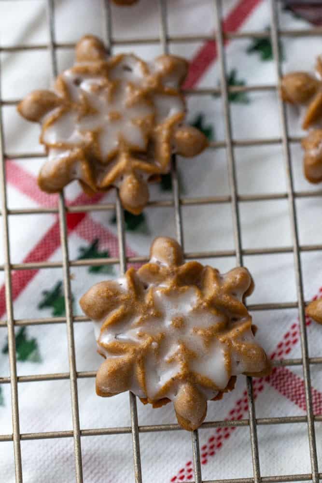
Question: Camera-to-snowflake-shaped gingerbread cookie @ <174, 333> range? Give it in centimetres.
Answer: 28.5 cm

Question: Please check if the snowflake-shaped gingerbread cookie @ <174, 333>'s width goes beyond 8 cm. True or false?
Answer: False

